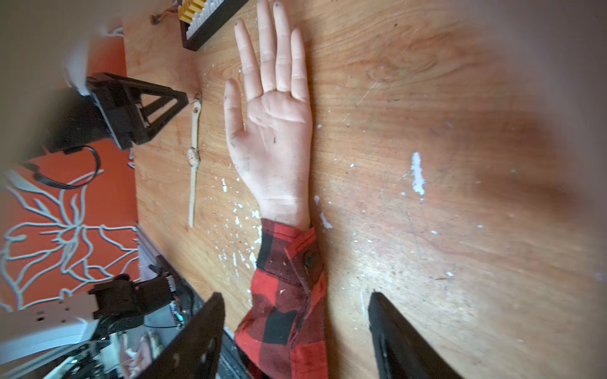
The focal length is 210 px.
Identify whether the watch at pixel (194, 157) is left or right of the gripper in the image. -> left
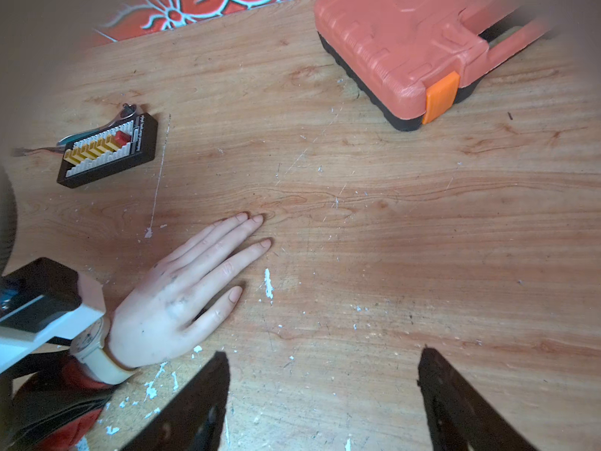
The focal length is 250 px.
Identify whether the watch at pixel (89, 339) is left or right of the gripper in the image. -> left
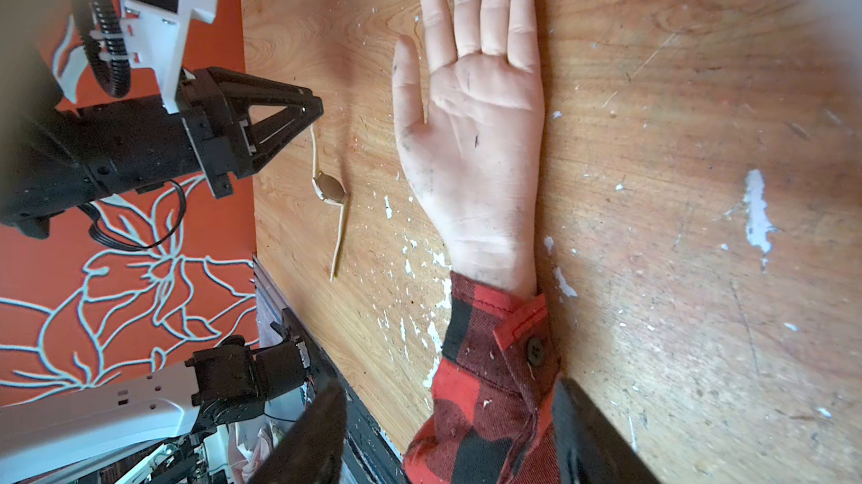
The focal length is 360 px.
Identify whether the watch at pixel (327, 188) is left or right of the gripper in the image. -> left
